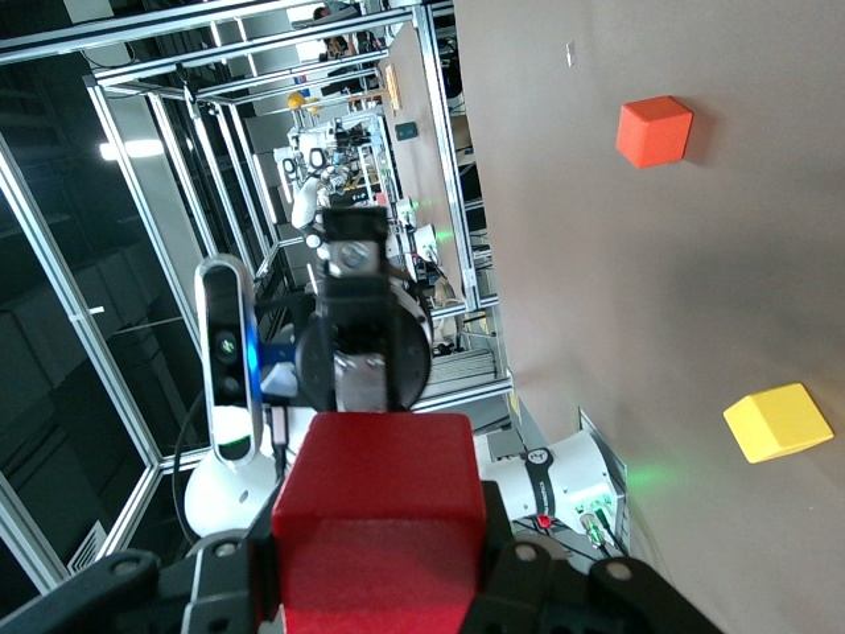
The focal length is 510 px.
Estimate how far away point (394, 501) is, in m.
0.123
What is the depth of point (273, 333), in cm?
30.9
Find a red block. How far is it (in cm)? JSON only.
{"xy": [379, 507], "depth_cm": 12.1}
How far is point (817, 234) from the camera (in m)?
0.380
